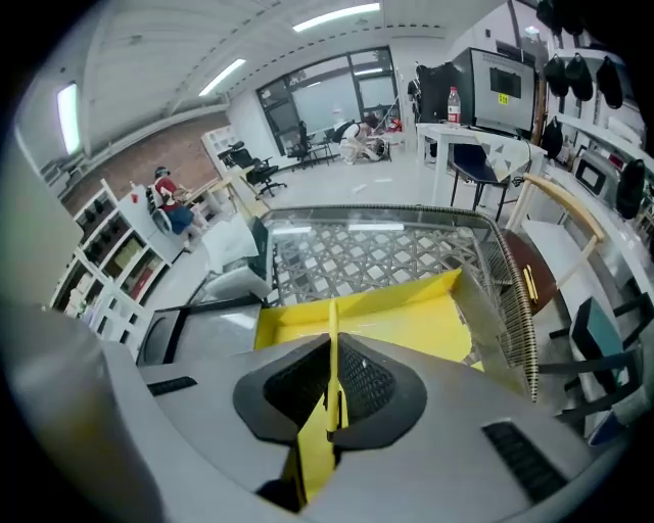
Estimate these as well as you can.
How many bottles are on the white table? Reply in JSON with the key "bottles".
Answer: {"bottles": 1}
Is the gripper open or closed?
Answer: The gripper looks closed, with its fingers together around a thin yellow edge.
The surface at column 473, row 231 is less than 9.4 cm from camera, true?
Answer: No.
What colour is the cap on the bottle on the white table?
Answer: The bottle's cap is red.
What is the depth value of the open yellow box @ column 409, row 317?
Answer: 17 cm.
